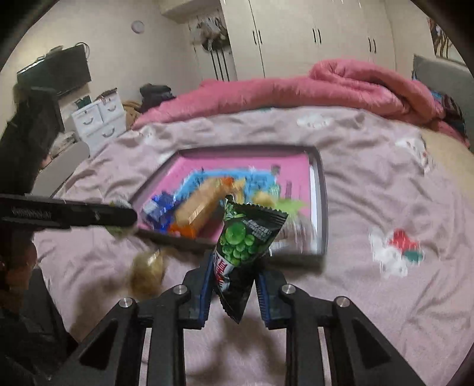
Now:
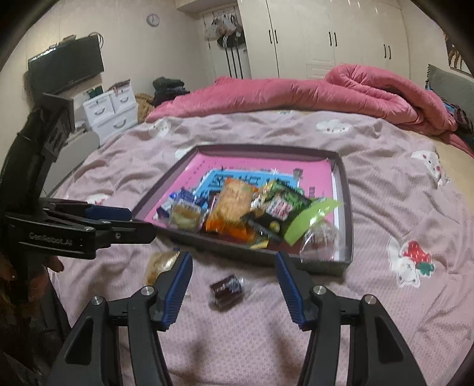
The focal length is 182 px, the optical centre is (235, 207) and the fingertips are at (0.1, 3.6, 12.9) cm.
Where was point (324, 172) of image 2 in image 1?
[302, 166]
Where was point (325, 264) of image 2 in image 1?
[296, 257]
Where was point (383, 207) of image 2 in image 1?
[364, 196]
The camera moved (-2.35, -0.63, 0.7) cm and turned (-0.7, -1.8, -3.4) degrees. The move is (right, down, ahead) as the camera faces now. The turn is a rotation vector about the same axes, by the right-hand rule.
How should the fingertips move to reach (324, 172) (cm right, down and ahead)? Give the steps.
Same point in image 1: (302, 166)
Lens distortion: too large to triangulate
Depth ≈ 28.5 cm
Right of the camera ≈ 15.5 cm
Down from the camera ≈ -6.1 cm
Offset = (right, down, depth) - fingertips = (15.5, -6.1, 28.5) - (0.1, 3.6, 12.9) = (15.4, -9.7, 15.6) cm
Is that point where the fingertips would close? no
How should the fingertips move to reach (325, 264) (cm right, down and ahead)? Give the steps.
Same point in image 1: (296, 257)
Lens distortion: too large to triangulate
Depth ≈ 15.3 cm
Right of the camera ≈ 8.6 cm
Down from the camera ≈ 5.4 cm
Offset = (right, down, depth) - fingertips = (8.6, 5.4, 15.3) - (0.1, 3.6, 12.9) = (8.5, 1.8, 2.4) cm
Is that point where the fingertips would close? no
